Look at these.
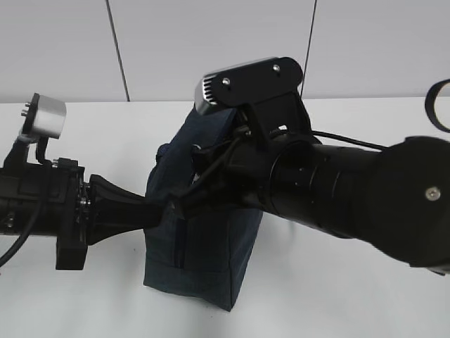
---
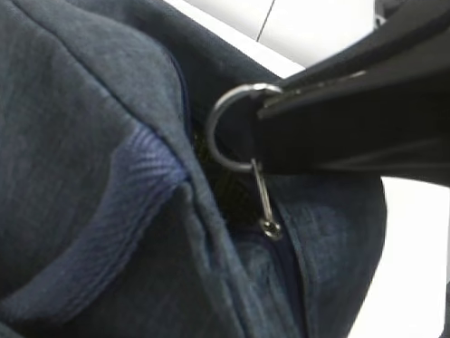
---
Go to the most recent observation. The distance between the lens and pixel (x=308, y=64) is 751 millimetres.
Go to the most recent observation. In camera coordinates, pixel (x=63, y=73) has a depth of 132 millimetres.
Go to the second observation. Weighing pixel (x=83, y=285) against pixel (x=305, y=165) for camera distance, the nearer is pixel (x=83, y=285).
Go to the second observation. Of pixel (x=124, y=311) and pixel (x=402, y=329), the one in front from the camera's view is pixel (x=124, y=311).
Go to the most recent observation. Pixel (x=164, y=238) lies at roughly 116 millimetres from the camera.
